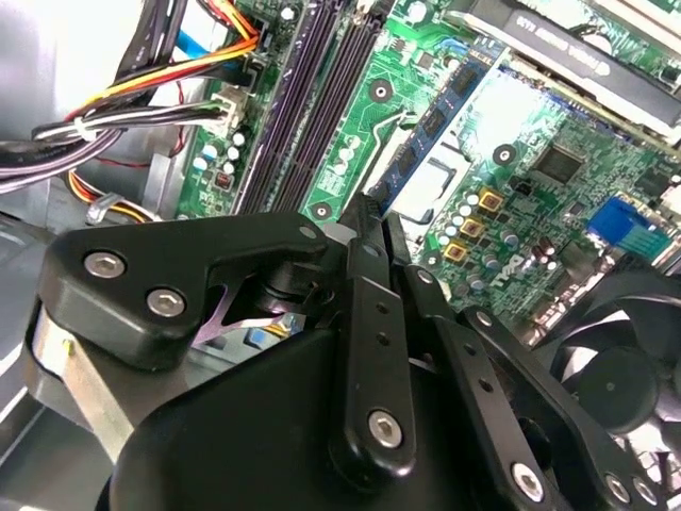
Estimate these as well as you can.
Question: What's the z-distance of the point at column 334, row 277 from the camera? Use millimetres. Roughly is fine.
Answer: 117 mm

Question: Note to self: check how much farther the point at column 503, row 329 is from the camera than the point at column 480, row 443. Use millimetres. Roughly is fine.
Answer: 52 mm

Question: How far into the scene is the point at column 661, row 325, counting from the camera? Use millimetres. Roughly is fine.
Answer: 174 mm

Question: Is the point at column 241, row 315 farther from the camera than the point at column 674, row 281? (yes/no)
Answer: no

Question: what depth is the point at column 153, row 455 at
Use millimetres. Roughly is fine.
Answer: 54 mm

